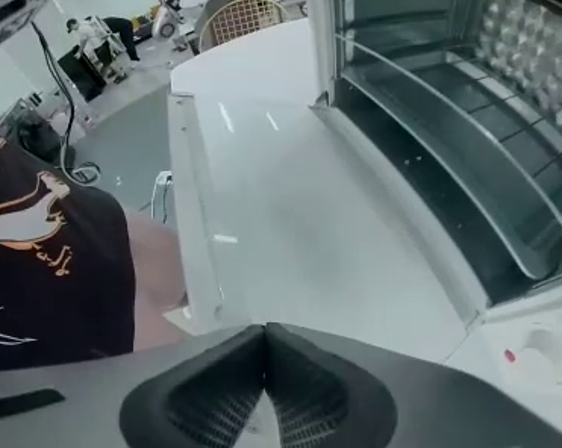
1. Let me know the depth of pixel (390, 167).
About 27.9 cm.
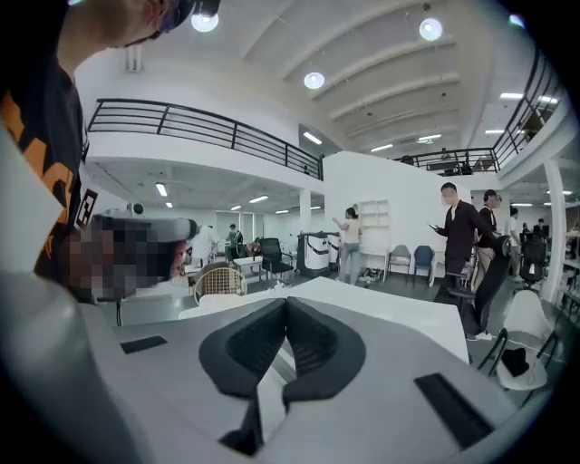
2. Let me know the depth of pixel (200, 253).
About 224.1 cm.
